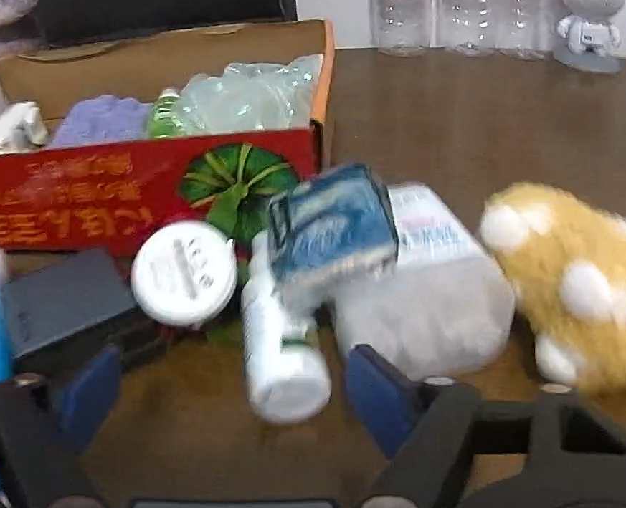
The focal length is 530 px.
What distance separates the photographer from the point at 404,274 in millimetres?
185

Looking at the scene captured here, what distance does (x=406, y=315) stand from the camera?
0.190m

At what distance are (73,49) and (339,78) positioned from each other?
0.833 ft

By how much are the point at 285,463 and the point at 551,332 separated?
0.107m

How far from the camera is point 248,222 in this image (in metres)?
0.255

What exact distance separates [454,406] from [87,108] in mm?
416

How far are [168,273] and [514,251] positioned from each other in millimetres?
137

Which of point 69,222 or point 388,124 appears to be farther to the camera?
point 388,124

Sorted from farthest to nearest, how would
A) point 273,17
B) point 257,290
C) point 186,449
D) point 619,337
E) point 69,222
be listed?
point 273,17 → point 69,222 → point 257,290 → point 186,449 → point 619,337

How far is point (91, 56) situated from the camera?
0.426 metres

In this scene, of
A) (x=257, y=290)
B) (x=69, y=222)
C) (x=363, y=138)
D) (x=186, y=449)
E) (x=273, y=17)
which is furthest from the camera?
(x=273, y=17)

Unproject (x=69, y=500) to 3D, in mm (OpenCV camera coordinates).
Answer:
(-29, 31, 56)

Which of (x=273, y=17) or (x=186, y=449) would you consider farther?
(x=273, y=17)

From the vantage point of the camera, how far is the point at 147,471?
174mm

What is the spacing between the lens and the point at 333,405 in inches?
7.79

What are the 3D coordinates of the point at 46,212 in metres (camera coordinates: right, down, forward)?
(-0.141, -0.021, 0.258)

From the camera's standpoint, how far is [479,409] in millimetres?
89

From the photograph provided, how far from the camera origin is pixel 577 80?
48.2cm

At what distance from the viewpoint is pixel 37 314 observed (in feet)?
0.645

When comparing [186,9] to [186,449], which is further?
[186,9]

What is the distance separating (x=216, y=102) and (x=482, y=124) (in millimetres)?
209

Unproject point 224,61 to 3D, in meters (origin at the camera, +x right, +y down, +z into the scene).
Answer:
(-0.073, -0.163, 0.426)

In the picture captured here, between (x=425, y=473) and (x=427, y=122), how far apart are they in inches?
14.45
